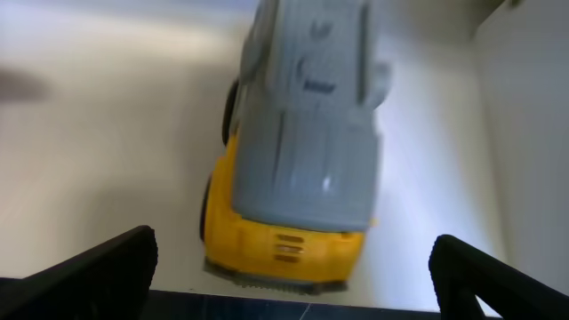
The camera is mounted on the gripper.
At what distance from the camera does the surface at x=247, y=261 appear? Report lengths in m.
0.094 m
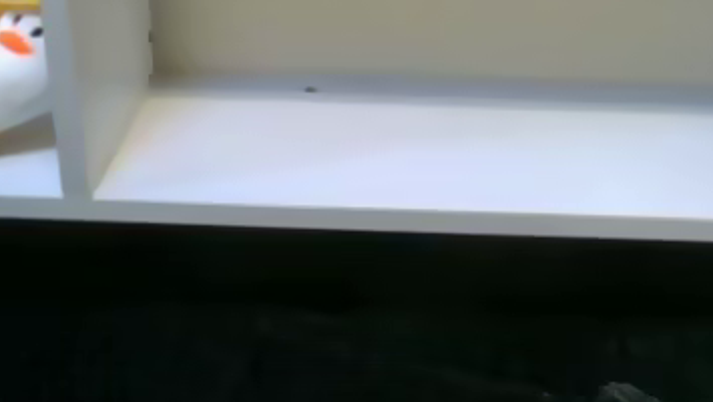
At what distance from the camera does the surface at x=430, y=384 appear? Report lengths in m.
0.337 m
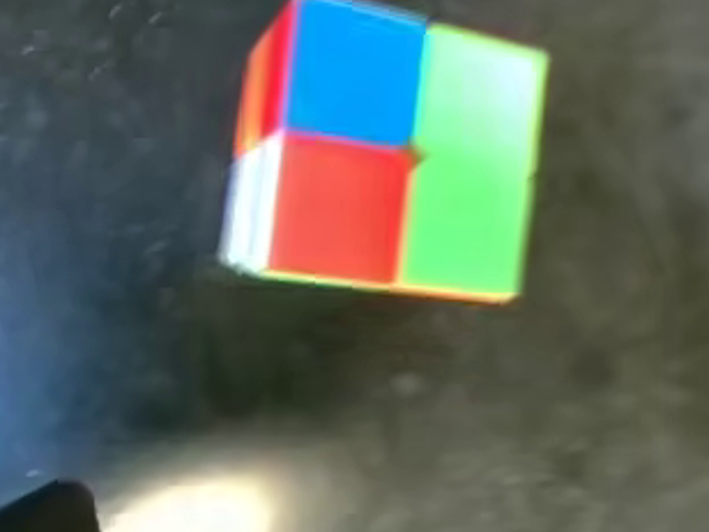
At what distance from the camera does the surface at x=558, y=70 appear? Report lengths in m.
0.200 m
